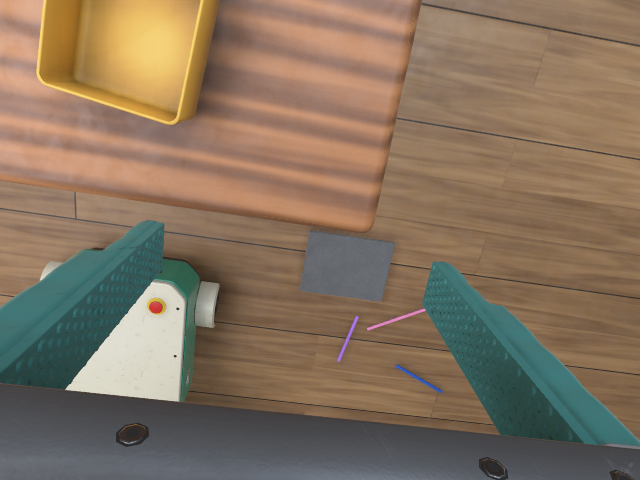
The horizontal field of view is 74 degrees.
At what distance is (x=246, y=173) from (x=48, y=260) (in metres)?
1.107

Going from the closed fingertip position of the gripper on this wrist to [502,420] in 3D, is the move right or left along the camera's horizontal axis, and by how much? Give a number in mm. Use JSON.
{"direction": "right", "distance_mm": 66}

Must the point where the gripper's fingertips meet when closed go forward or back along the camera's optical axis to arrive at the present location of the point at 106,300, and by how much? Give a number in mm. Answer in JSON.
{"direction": "back", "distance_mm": 67}

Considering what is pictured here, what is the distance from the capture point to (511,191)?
4.064ft

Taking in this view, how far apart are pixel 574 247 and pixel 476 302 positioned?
1345 millimetres

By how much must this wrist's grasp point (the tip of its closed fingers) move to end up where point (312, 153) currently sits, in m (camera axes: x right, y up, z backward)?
(0.002, 0.102, -0.234)

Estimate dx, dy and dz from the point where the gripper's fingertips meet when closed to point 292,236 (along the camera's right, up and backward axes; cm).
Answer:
(-7.1, 2.3, -105.8)

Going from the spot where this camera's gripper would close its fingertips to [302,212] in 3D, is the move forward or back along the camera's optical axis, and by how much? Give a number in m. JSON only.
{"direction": "forward", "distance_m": 0.255}

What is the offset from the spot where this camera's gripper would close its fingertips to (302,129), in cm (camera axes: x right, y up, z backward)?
(-0.8, 12.5, -22.6)

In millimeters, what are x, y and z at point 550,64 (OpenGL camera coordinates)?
(608, 463, -1124)

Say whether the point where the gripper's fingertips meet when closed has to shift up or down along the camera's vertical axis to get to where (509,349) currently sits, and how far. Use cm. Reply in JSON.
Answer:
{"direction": "down", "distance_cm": 2.3}

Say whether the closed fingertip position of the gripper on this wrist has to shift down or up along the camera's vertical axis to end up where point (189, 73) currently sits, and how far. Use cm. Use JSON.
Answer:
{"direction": "up", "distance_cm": 15.2}

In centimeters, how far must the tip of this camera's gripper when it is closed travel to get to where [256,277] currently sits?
111.9

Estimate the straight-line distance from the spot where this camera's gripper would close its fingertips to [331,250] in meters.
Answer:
1.065

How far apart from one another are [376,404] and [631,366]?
0.882m

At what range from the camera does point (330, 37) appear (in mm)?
405

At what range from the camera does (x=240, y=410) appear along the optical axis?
74 millimetres

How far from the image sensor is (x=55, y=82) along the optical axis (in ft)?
1.214

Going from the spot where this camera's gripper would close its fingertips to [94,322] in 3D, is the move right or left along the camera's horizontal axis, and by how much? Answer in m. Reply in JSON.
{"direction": "left", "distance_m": 0.060}

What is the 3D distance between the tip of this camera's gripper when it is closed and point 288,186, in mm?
256
